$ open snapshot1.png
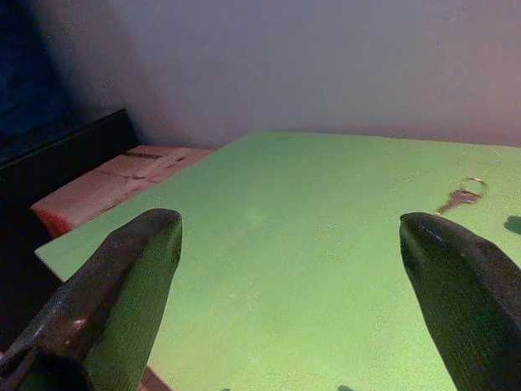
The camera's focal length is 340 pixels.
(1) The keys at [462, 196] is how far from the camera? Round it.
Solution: approx. 0.38 meters
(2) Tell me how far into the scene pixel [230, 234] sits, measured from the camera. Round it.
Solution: approx. 0.41 meters
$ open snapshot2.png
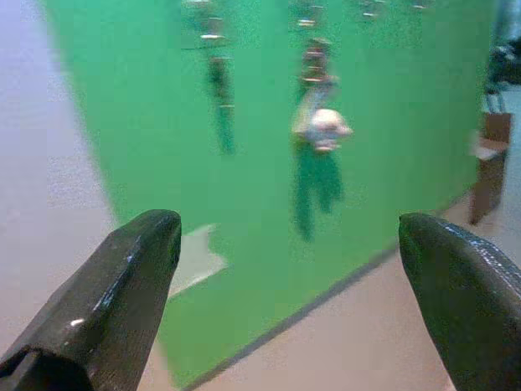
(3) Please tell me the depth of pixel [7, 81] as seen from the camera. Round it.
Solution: approx. 0.17 meters
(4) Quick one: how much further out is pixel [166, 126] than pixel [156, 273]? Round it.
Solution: approx. 0.14 meters
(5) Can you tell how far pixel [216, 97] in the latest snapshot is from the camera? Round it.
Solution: approx. 0.23 meters
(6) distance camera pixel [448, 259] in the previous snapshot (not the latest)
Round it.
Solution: approx. 0.08 meters
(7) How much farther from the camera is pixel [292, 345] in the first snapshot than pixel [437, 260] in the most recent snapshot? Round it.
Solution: 0.18 meters
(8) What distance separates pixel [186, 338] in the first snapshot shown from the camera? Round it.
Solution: approx. 0.29 meters
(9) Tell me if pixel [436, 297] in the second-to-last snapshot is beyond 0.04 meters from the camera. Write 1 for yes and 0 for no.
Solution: 1
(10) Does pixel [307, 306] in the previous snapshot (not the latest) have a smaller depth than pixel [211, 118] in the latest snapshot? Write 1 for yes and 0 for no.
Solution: 0
